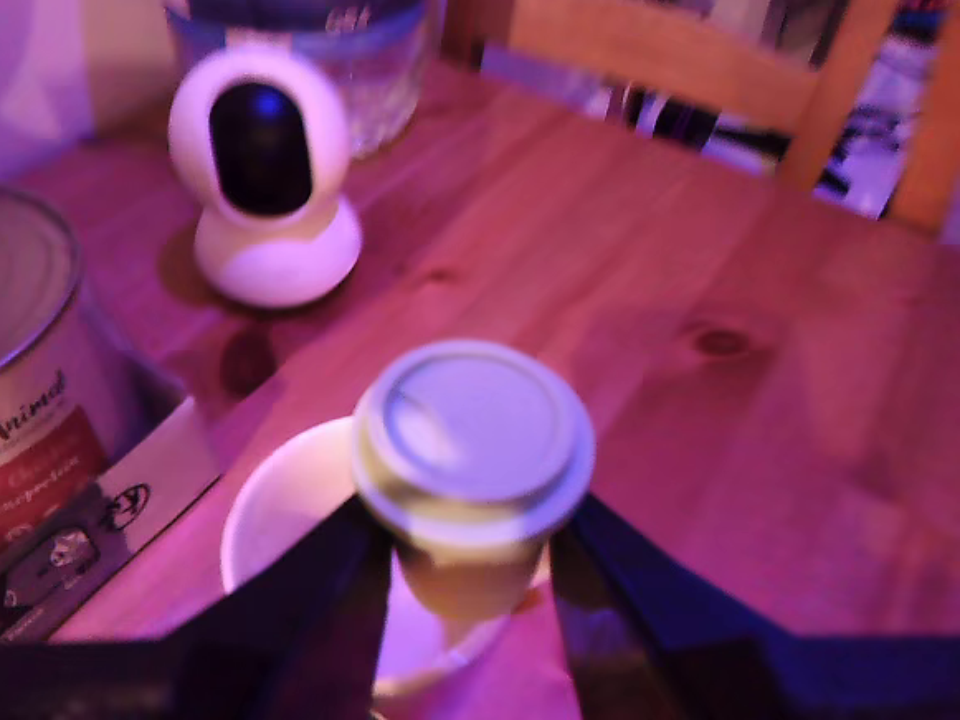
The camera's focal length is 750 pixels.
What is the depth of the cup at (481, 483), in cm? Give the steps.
Real span: about 3.3 cm
Edge pixels: (356, 410), (558, 529)
Span in the image = sqrt((558 - 356)^2 + (529 - 410)^2) = 234 px
Distance = focal length * real span / span in the image = 750 * 3.3 / 234 = 10.6 cm
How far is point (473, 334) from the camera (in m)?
0.367
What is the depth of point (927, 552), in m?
0.293
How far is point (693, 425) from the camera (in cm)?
33.3
